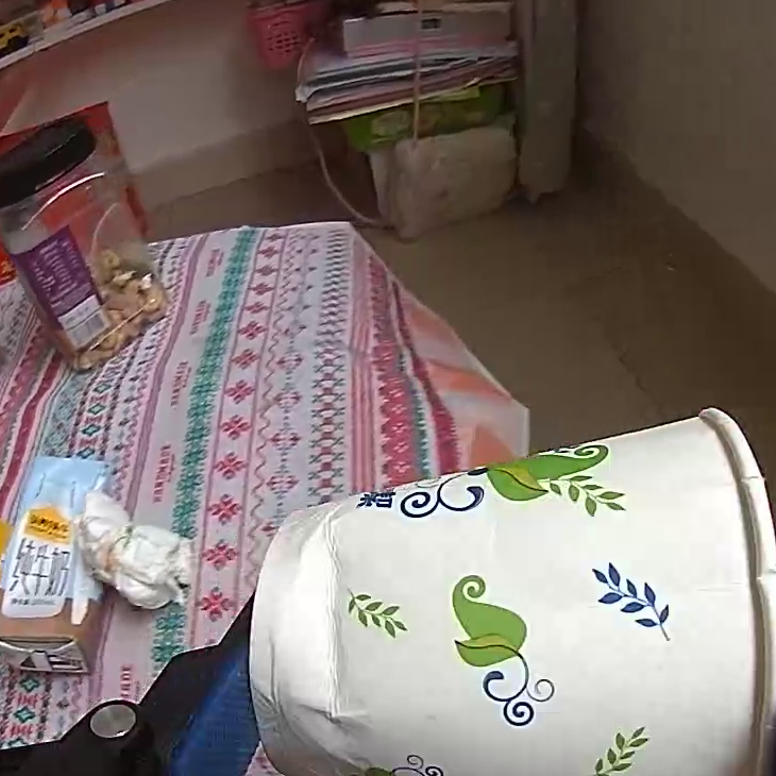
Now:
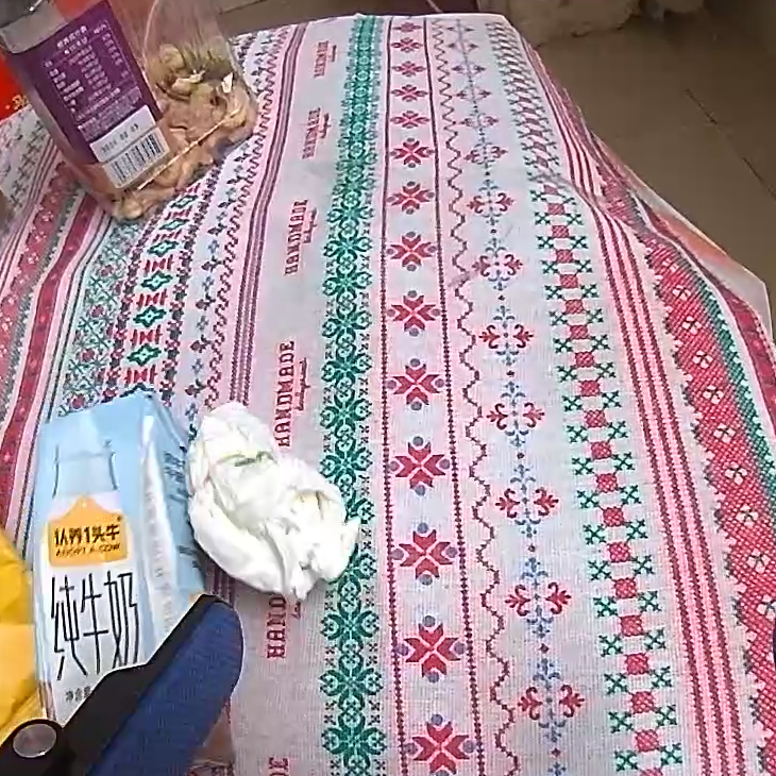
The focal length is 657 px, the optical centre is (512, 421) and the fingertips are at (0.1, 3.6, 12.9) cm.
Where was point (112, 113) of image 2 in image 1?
[72, 298]
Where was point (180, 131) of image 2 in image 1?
[116, 312]
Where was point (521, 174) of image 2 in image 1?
[312, 342]
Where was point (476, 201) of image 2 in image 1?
[282, 360]
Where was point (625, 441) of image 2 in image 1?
[341, 495]
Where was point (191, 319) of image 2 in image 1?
[115, 432]
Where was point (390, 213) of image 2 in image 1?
[232, 368]
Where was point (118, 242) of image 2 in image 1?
[75, 384]
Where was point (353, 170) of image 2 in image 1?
[215, 342]
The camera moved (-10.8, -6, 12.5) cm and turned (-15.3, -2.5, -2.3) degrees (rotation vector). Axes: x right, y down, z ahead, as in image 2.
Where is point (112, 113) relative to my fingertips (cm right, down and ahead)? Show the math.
In image 1: (72, 298)
Lens distortion: too large to triangulate
Estimated depth: about 22.0 cm
Right of the camera: about -17.2 cm
Down from the camera: about -13.2 cm
Offset = (right, down, depth) - fingertips = (-17.2, -13.2, 22.0) - (0.1, 3.6, 12.9) = (-17.3, -16.8, 9.1) cm
Between the fingers? no
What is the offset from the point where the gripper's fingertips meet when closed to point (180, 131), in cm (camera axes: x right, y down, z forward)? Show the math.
In image 1: (116, 312)
Lens distortion: too large to triangulate
Estimated depth: about 25.6 cm
Right of the camera: about -15.5 cm
Down from the camera: about -13.5 cm
Offset = (right, down, depth) - fingertips = (-15.5, -13.5, 25.6) - (0.1, 3.6, 12.9) = (-15.6, -17.1, 12.7) cm
Between the fingers? no
